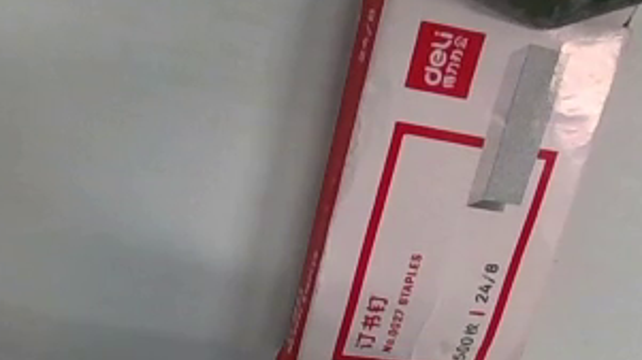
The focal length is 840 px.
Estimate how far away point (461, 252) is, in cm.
13.4
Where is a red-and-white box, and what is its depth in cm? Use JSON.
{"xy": [421, 284], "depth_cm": 13.6}
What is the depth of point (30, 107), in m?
0.127
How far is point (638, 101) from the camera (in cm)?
13.7
